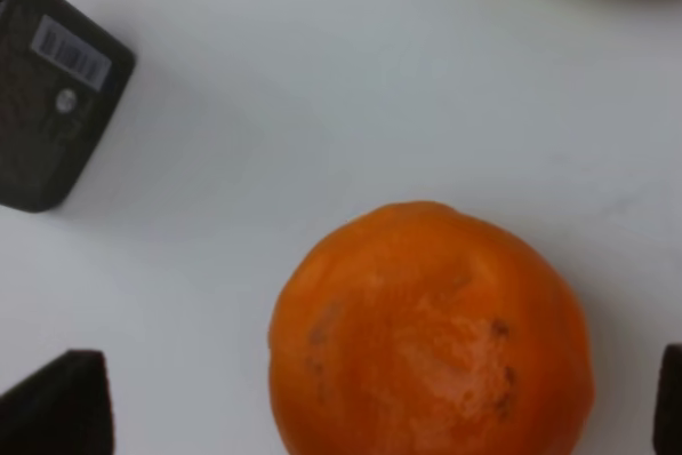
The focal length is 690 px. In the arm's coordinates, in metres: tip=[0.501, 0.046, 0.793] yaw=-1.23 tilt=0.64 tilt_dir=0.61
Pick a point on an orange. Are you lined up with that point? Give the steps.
Orange: at (433, 342)
Where the gripper would land if lowered vertically: (404, 382)
Offset right in the image ≈ 0.006 m
Offset up in the image ≈ 0.007 m
Image right, in the arm's axes = (cos(yaw), sin(yaw)) = (cos(-1.23), sin(-1.23)) = (0.334, -0.942)
Image up, in the arm's axes = (-sin(yaw), cos(yaw)) = (0.942, 0.334)
Move = offset right × image right + offset up × image up = 0.006 × (0.334, -0.942) + 0.007 × (0.942, 0.334) = (0.009, -0.003) m
Target = tip + move = (0.501, 0.046) + (0.009, -0.003) = (0.510, 0.043) m
Distance to move = √(0.009² + (-0.003)²) = 0.009 m
Lined up (within 0.02 m)? 0.009 < 0.02, so yes
